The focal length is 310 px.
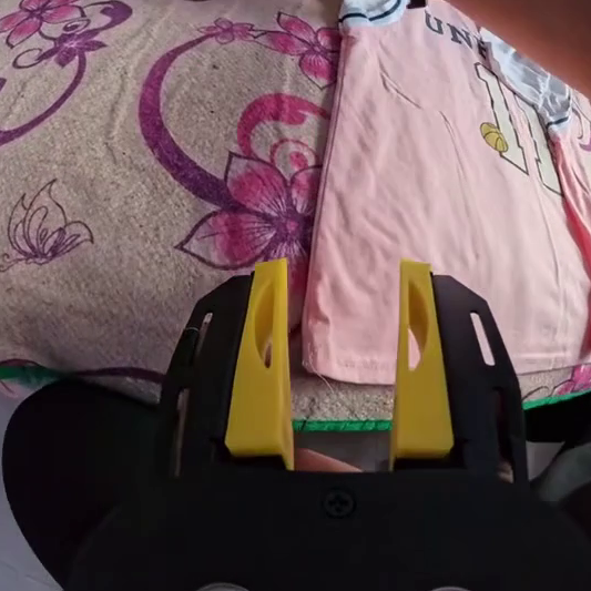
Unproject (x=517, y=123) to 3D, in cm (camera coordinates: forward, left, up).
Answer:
(36.8, -35.3, 27.6)

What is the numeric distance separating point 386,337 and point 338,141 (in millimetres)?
182

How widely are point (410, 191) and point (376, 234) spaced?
6.8cm

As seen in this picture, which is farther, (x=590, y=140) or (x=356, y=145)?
(x=590, y=140)

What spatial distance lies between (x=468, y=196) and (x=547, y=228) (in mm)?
156

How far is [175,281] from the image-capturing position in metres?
0.210

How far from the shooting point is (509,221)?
293mm

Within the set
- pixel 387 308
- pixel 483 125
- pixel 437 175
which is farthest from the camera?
pixel 483 125

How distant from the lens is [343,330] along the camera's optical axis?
23.5 centimetres

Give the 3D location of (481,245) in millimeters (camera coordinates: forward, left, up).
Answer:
(274, -187, 48)

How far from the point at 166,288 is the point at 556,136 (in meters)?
0.640

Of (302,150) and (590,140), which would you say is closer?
(302,150)

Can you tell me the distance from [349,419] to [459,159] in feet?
0.997

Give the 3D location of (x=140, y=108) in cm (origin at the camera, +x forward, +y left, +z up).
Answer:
(22.4, 14.1, 15.5)

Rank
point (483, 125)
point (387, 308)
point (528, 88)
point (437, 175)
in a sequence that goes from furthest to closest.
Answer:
point (528, 88), point (483, 125), point (437, 175), point (387, 308)

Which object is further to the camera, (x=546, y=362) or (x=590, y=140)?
(x=590, y=140)

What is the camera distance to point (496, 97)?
367 mm

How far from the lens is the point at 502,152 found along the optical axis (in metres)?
0.331

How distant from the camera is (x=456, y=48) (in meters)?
0.373

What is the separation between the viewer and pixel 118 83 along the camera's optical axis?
0.726 feet

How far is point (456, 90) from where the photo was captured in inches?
13.29

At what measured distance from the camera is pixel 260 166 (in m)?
0.241

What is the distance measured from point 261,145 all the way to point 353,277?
136mm
